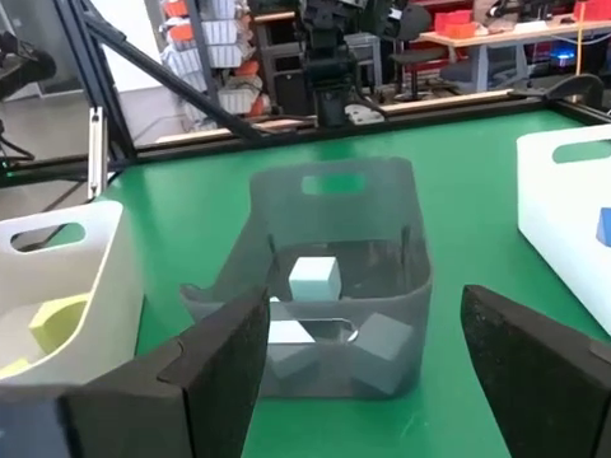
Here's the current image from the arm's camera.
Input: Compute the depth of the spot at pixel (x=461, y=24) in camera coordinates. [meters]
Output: about 2.299m
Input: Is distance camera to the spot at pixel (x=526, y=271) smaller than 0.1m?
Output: no
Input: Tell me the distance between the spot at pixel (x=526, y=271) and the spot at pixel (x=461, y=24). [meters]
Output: about 2.420m
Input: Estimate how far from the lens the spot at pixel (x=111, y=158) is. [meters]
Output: about 0.680m
